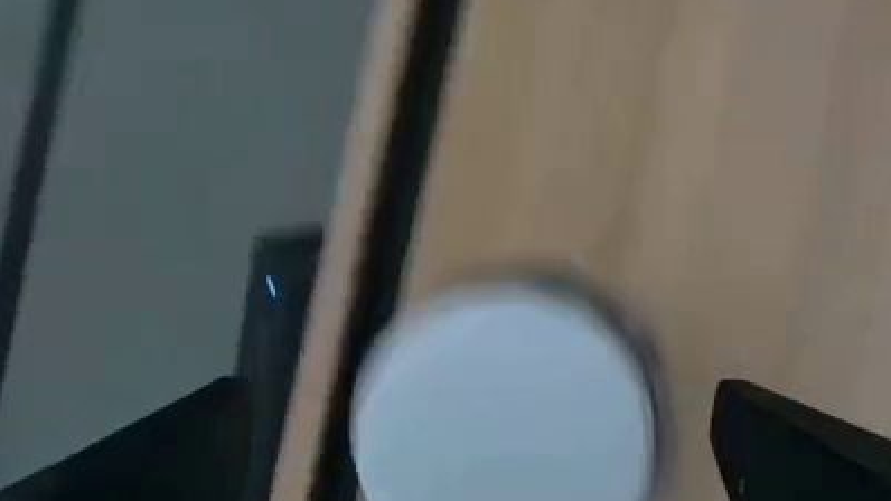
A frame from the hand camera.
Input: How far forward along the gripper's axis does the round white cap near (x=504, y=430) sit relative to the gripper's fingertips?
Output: 0.3 in
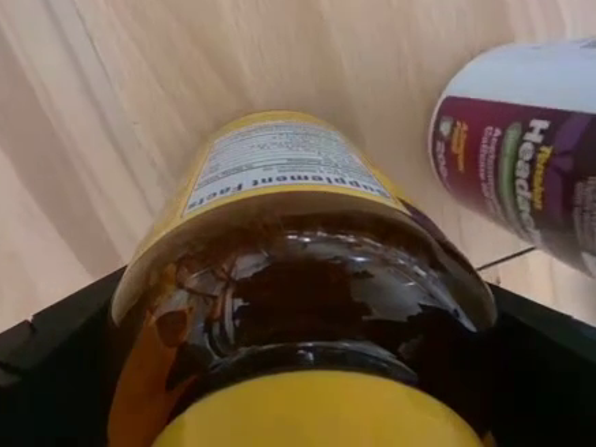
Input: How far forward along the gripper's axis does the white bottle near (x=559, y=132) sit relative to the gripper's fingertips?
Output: 0.3 in
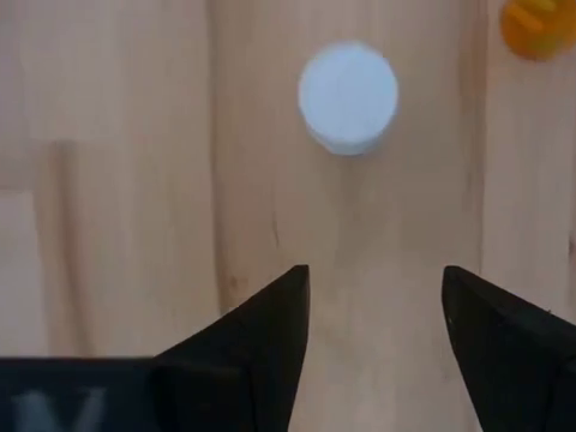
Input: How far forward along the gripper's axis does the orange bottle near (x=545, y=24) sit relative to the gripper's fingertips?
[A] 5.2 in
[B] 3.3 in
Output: B
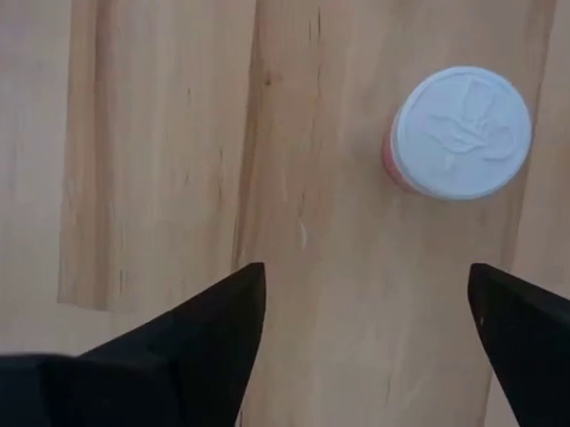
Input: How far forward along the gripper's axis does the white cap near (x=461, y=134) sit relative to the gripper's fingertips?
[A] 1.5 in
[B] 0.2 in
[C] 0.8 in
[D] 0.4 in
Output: C
